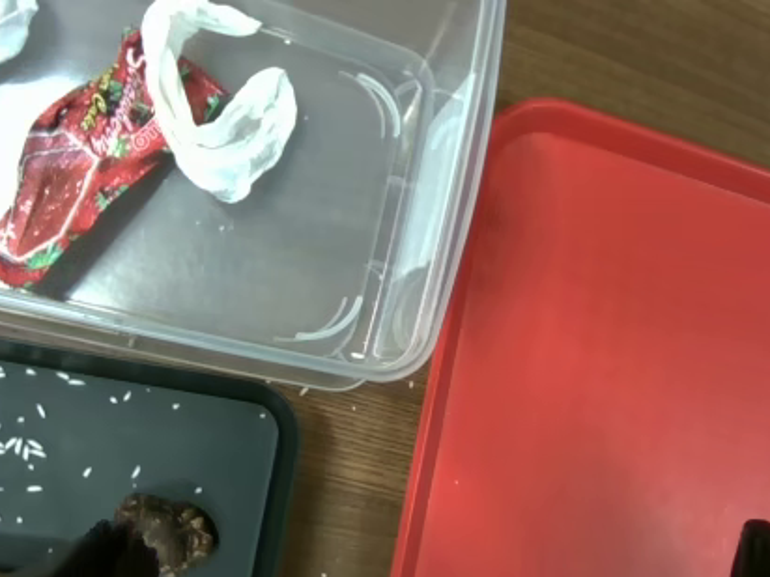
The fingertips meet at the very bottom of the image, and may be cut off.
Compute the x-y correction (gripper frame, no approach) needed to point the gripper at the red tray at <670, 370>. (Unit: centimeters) Right by 13.2 cm, down by 10.1 cm.
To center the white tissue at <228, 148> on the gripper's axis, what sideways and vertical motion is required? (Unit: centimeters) Left by 9.9 cm, up by 2.8 cm.
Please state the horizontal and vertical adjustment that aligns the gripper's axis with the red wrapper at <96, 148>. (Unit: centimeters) Left by 15.8 cm, up by 2.9 cm.
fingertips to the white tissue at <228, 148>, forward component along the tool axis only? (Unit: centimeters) About 21.8 cm.
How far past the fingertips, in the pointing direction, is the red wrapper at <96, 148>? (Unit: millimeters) About 213 mm.
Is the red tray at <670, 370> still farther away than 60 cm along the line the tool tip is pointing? No.
